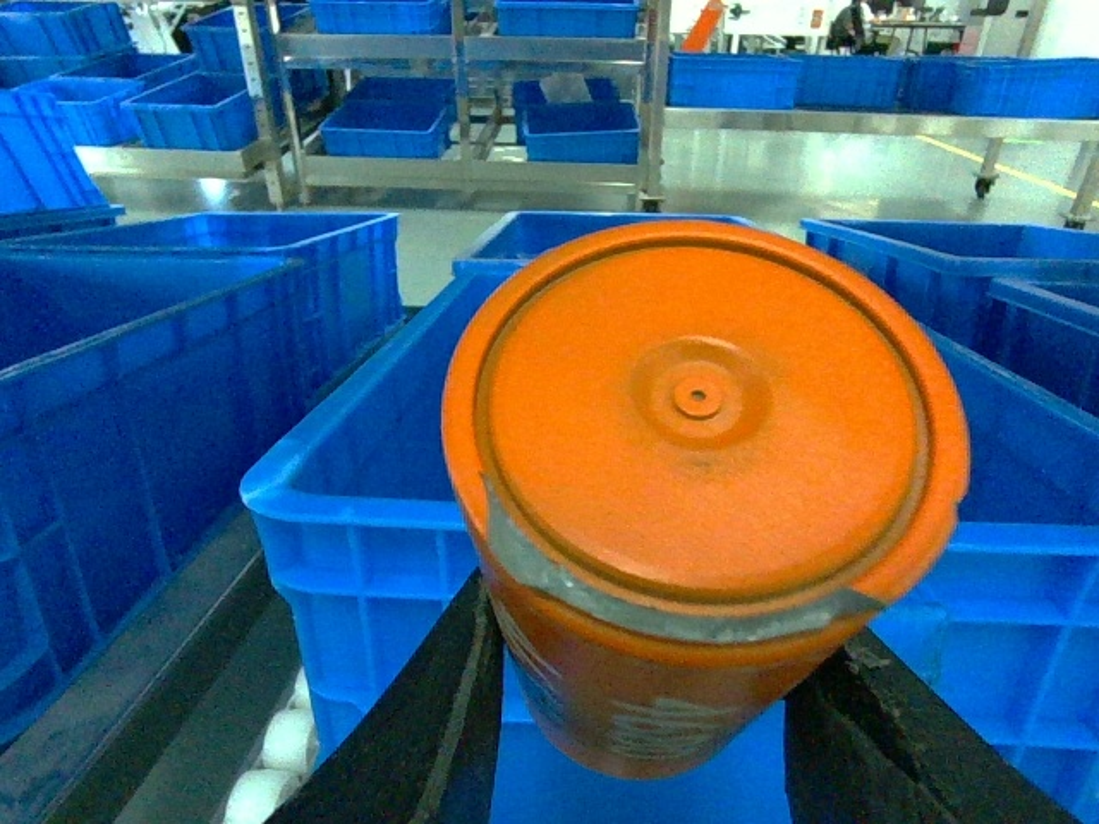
How wide does the hand have to open to take the orange cap, in cm? Reply in plain English.

Maybe 4.7 centimetres.

Work out how far the orange cap is from the camera's viewpoint. Give it in cm. Reply in plain English.

It's roughly 6.3 centimetres from the lens.

Find the distance between the crate at pixel (x=936, y=266) and the camera. Give it in cm. Reply in plain English.

It's about 62.6 centimetres away.

